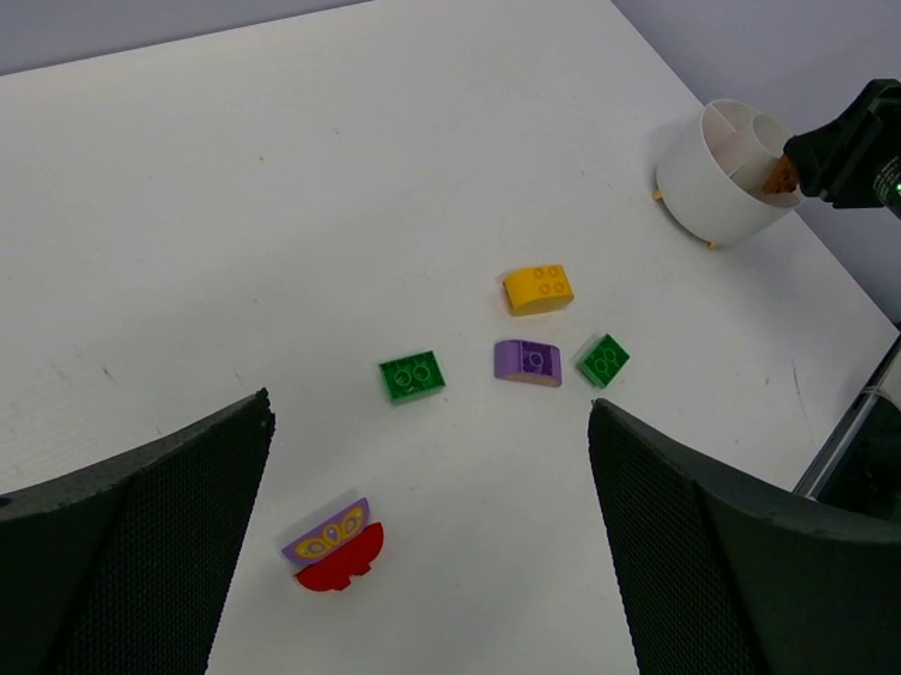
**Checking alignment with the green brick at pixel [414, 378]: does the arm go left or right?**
Left.

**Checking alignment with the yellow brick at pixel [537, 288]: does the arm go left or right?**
Right.

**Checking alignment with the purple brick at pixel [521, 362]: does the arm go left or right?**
Right.

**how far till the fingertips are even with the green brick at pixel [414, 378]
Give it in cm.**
17 centimetres.

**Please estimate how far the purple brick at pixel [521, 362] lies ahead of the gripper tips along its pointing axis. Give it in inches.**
8 inches.

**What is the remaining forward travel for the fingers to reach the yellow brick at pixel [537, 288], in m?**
0.27 metres.

